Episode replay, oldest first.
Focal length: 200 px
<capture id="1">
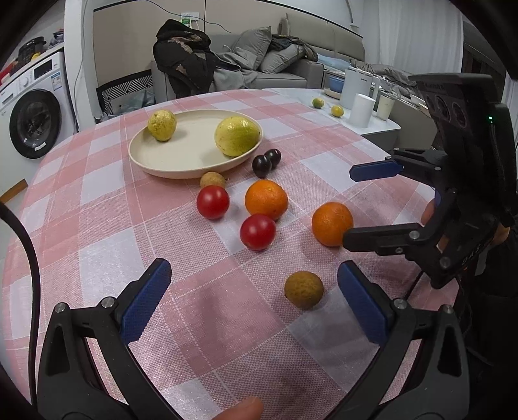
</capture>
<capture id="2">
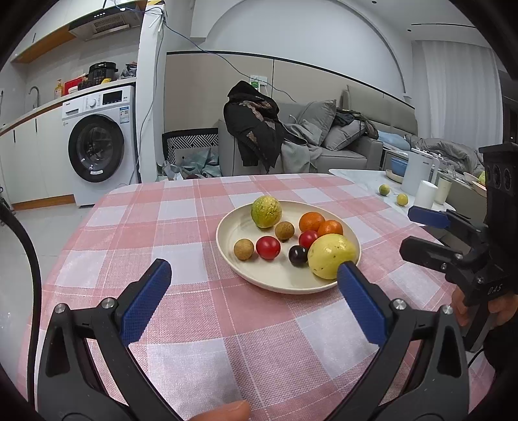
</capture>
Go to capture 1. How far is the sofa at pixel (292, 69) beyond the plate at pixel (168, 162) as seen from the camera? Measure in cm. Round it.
The sofa at pixel (292, 69) is farther by 147cm.

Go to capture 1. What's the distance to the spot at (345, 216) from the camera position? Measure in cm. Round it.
18cm from the camera.

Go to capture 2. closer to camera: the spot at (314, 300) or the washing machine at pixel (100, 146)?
Looks like the spot at (314, 300).

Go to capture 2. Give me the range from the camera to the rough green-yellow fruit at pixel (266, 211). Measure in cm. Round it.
It's roughly 34cm from the lens.

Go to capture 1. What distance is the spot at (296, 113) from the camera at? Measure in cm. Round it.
I'd say 50cm.

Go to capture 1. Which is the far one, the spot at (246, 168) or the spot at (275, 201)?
the spot at (246, 168)

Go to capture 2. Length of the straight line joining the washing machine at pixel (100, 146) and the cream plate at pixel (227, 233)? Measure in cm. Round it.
Roughly 167cm in a straight line.

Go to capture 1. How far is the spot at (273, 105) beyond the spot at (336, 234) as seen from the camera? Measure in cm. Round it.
Something like 35cm.

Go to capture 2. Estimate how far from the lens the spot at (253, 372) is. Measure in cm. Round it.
It's about 14cm away.

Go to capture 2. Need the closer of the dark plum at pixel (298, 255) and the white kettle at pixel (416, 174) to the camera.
That's the dark plum.

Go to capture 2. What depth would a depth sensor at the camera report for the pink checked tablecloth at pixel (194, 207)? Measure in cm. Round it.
The camera is 43cm from the pink checked tablecloth at pixel (194, 207).

